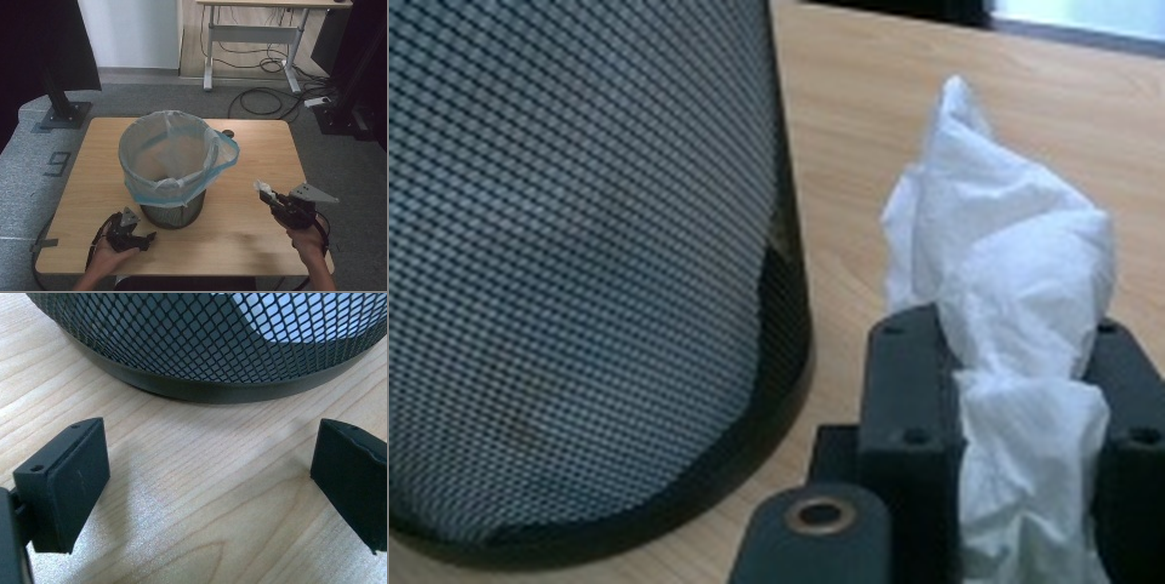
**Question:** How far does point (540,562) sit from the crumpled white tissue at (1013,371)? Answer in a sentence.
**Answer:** The real-world distance between the crumpled white tissue at (1013,371) and point (540,562) is approximately 25.4 cm.

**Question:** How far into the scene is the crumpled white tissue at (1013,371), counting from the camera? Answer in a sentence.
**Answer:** The crumpled white tissue at (1013,371) appears at a camera distance of 8.7 cm.

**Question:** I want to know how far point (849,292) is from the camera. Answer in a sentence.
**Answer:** From the lens, point (849,292) is about 39.5 cm away.

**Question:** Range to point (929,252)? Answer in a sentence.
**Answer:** The distance from the camera to point (929,252) is 11.8 cm.

